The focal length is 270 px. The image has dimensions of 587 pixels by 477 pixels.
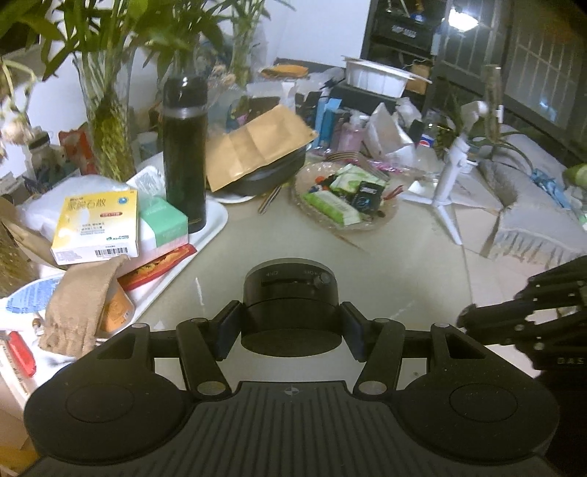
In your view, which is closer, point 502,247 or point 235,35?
point 235,35

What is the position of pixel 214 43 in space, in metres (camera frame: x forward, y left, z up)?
(0.494, 0.179, 0.470)

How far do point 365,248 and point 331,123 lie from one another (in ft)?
1.364

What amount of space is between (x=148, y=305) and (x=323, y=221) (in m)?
0.323

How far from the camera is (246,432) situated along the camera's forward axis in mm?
46

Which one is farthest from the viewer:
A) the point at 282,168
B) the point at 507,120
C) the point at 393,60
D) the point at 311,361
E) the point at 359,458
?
the point at 507,120

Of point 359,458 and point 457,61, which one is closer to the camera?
point 359,458

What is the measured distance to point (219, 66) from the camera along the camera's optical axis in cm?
36.7

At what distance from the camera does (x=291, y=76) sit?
77.7cm

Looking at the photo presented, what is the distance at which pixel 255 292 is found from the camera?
13.7 cm

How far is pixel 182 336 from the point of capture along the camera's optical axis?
0.087 metres

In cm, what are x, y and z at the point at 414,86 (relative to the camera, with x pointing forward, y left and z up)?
(110.3, -62.1, 79.3)

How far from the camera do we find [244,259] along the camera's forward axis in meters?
0.401

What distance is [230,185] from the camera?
0.473m

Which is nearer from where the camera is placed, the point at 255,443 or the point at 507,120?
the point at 255,443

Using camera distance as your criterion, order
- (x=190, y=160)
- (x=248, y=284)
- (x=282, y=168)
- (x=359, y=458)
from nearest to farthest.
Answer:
1. (x=359, y=458)
2. (x=248, y=284)
3. (x=190, y=160)
4. (x=282, y=168)

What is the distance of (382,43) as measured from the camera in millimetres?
1030

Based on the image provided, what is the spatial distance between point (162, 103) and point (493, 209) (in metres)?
1.458

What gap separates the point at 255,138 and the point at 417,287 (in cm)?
37.8

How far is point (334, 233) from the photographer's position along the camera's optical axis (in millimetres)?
476

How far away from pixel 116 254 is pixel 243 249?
0.196 meters

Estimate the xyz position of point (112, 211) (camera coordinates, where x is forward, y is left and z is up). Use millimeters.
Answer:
(285, 222, 41)

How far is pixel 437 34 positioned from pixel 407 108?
1.575ft
